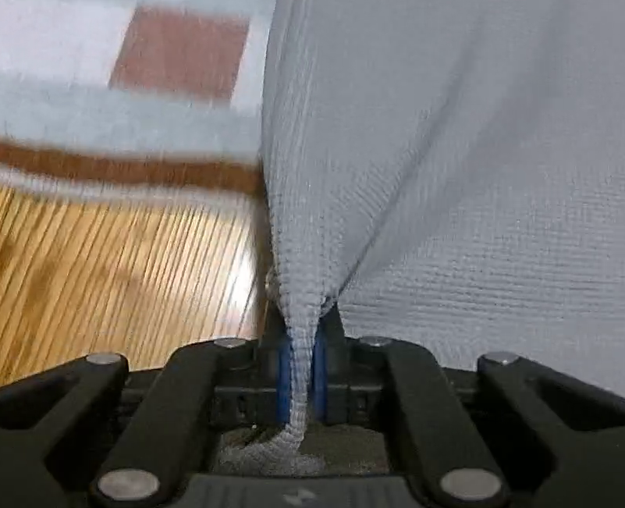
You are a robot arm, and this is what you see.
Which of the two, the spot at (x=135, y=98) or the spot at (x=413, y=415), is further from the camera? Use a full sentence.
Of the spot at (x=135, y=98) and the spot at (x=413, y=415), the more remote from the camera is the spot at (x=135, y=98).

Report the depth value at the spot at (x=37, y=289). Use a full sentence.
The spot at (x=37, y=289) appears at a camera distance of 26.6cm.

distance camera the checked rug @ (x=37, y=25)
Use a full sentence.
The depth of the checked rug @ (x=37, y=25) is 29.4cm.

Compute the depth of the spot at (x=199, y=145) in camera coordinates. Use a full sentence.
The spot at (x=199, y=145) lies at roughly 28.6cm from the camera.

